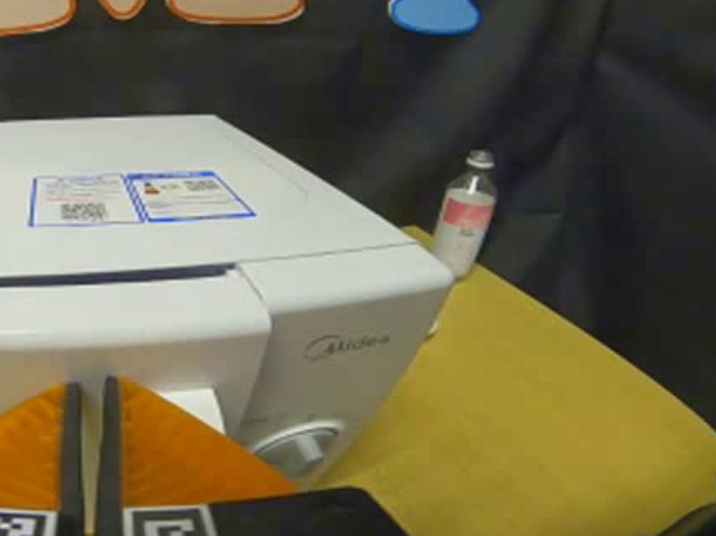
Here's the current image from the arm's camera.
How far is the spot at [224, 308] from the spot at [256, 281] in centimeters?

1.8

So how much further back is the spot at [405, 453] than the spot at [224, 308], then in centimeters?

25.0

How much distance separates the camera from the spot at [65, 386] in centimeters?

12.4

Find the depth of the spot at [17, 435]. Answer in centimeters.

9.7

Give me the range from the camera to the spot at [256, 281]. Answer in centimeters.

15.9

I'd like to know which is nearer the camera: the spot at [2, 193] or the spot at [0, 511].

spot at [0, 511]

